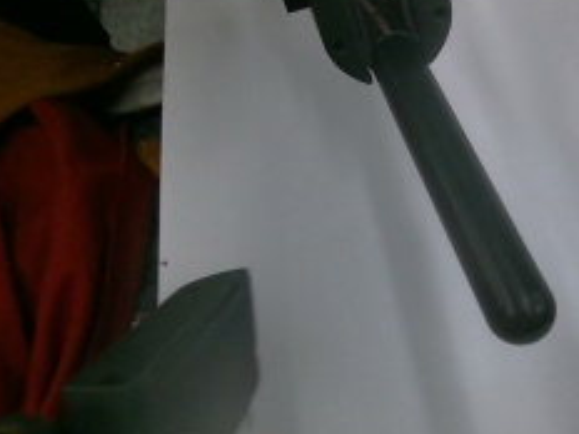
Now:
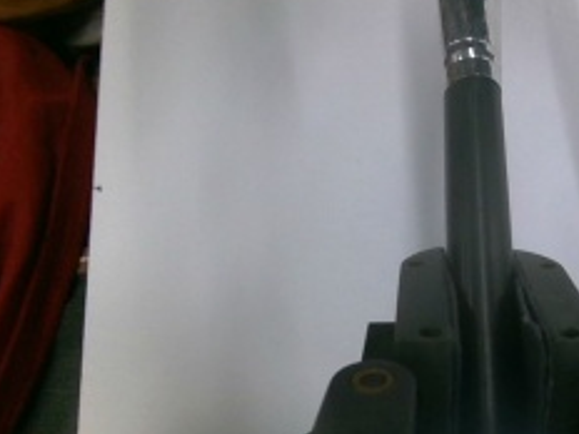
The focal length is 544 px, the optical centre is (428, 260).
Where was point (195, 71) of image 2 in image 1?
[254, 145]
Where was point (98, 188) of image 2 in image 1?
[164, 263]
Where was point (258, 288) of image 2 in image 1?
[326, 356]
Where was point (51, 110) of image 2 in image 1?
[102, 181]
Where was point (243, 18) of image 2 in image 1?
[297, 93]
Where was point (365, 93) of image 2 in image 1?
hidden
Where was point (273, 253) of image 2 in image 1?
[339, 321]
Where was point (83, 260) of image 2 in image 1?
[135, 326]
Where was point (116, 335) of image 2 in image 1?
hidden
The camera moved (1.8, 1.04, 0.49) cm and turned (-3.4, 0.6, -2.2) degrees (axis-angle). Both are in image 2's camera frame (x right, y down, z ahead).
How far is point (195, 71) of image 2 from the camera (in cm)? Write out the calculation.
Match in image 1: (254, 145)
Lens distortion: small
Without the rotation = (254, 145) rotated by (3.4, -0.6, 2.2) degrees = (250, 103)
Shift in x = 250 − 195 = 55 px
Pixels from centre = 250 − 428 = -178 px
Depth = (focal length × move right − pixels from centre × move ahead) ÷ shift = (544 × 1.8 − (-178) × 0.49) ÷ 55 = (979.2 − (-87.22)) ÷ 55 = 1066.42 ÷ 55 = 19.4 cm
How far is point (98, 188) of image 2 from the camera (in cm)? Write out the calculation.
Match in image 1: (164, 263)
Lens distortion: small
Without the rotation = (164, 263) rotated by (3.4, -0.6, 2.2) degrees = (157, 220)
Shift in x = 157 − 98 = 59 px
Pixels from centre = 157 − 428 = -271 px
Depth = (focal length × move right − pixels from centre × move ahead) ÷ shift = (544 × 1.8 − (-271) × 0.49) ÷ 59 = (979.2 − (-132.79)) ÷ 59 = 1111.99 ÷ 59 = 18.8 cm
